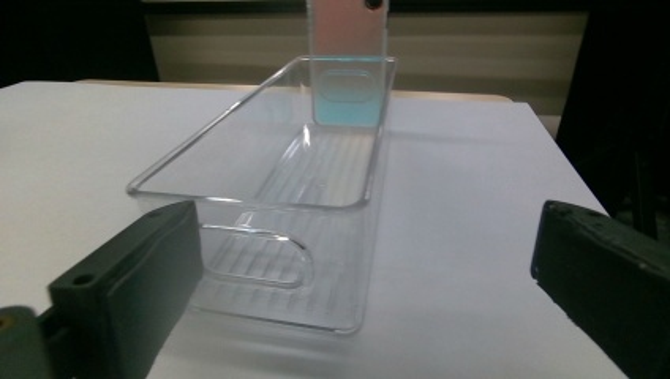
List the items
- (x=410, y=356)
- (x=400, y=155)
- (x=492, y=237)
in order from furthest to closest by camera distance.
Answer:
(x=400, y=155) → (x=492, y=237) → (x=410, y=356)

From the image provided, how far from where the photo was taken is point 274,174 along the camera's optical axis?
290mm

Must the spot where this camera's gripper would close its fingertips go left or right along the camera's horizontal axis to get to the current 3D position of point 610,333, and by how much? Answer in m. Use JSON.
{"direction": "right", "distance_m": 0.048}

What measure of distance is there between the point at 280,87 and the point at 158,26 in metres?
1.55

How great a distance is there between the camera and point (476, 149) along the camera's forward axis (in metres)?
0.32

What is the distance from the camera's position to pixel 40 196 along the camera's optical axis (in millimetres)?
272

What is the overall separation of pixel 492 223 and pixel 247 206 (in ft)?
0.56

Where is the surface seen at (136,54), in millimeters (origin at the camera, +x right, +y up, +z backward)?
(-728, 502, -1259)

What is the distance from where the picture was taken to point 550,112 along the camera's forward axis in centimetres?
147.9

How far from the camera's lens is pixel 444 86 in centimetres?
148.2

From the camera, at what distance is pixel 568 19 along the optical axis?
1265 mm

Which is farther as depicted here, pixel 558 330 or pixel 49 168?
pixel 49 168

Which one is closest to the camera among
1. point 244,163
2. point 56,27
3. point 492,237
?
point 492,237

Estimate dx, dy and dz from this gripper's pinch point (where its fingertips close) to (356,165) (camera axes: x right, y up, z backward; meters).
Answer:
(0.011, 0.030, -0.186)

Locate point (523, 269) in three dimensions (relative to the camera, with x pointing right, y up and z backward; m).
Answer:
(0.108, -0.045, -0.194)

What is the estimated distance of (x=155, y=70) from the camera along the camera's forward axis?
1329 millimetres

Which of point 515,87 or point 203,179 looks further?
point 515,87

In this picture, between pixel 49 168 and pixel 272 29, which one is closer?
pixel 49 168

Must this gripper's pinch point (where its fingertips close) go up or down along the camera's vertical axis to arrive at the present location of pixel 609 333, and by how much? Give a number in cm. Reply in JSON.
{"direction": "down", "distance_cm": 2.1}

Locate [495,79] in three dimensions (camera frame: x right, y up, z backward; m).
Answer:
(0.680, 0.464, -1.433)

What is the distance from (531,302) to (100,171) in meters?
0.34

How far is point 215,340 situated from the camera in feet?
0.54

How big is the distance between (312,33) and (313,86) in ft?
0.16

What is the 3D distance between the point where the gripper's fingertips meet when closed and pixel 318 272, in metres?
0.04

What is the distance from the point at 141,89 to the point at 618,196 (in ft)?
4.78

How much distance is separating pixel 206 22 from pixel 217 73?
214 millimetres

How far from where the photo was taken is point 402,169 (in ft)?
0.95
